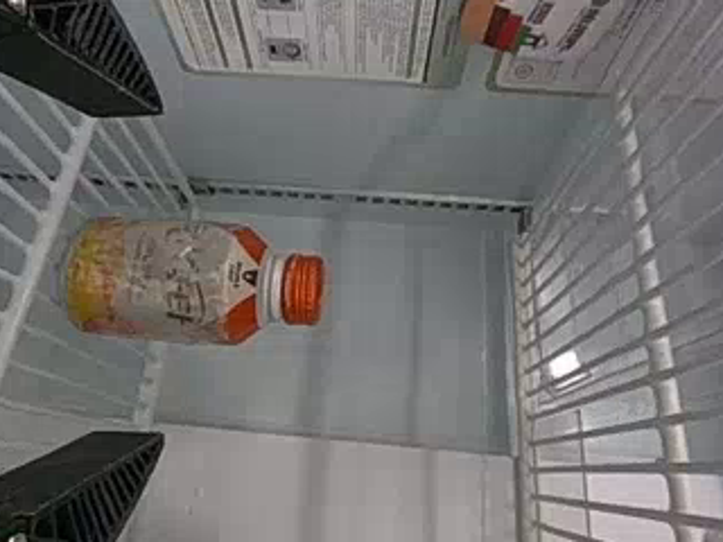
how far away is the spot at pixel x=220, y=184 from the camera in this shot
I need it in m.
0.403 m

Where along the depth axis is the spot at pixel x=464, y=477, counting from the camera? I need it in m.
0.346 m

What's the z-distance of the orange-capped bottle at x=188, y=281 from the camera? I need it in m.
0.234 m

how far away is the spot at pixel x=326, y=170 from the camera in this shot
I need it in m.
0.376 m

Estimate the camera's range to the spot at pixel x=577, y=204. I need it in m.
0.307 m

need distance the spot at pixel x=326, y=170 to the orange-capped bottle at x=188, y=281
I need it in m.
0.173 m

